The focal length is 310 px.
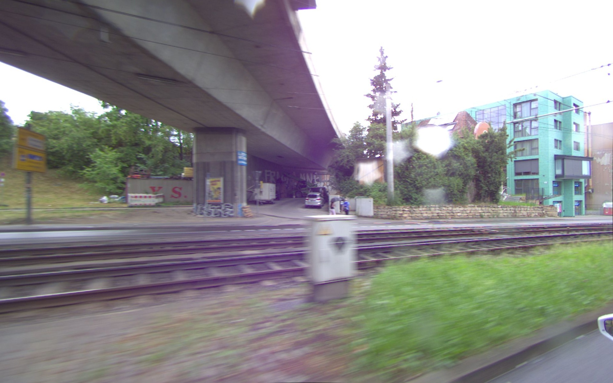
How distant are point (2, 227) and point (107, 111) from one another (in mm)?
29453

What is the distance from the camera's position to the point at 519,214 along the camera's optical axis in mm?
35535

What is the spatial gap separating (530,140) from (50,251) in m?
57.8

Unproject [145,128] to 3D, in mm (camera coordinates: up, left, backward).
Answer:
(8200, 21323, -41115)

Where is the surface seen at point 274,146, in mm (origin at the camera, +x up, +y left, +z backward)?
(4954, 3789, -34596)

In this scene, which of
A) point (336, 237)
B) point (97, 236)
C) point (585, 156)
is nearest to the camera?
point (336, 237)

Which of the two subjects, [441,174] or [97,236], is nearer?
[97,236]

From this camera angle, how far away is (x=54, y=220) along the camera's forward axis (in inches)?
658

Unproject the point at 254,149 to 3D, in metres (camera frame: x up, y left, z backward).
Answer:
(5.08, 6.43, -37.18)

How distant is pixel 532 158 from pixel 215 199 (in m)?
47.2

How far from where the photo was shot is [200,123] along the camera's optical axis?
77.0 feet

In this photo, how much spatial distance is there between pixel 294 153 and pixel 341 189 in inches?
348

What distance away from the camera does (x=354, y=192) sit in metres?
33.8

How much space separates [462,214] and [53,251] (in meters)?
31.7

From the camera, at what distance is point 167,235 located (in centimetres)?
1200

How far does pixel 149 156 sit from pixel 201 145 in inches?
830

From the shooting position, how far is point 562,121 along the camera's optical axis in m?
49.7

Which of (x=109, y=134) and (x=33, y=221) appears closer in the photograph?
(x=33, y=221)

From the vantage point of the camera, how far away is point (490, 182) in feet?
112

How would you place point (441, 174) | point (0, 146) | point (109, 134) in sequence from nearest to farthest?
point (441, 174), point (0, 146), point (109, 134)

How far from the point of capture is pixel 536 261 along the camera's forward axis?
20.5ft

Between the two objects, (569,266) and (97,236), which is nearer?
(569,266)

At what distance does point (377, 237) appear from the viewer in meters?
11.2
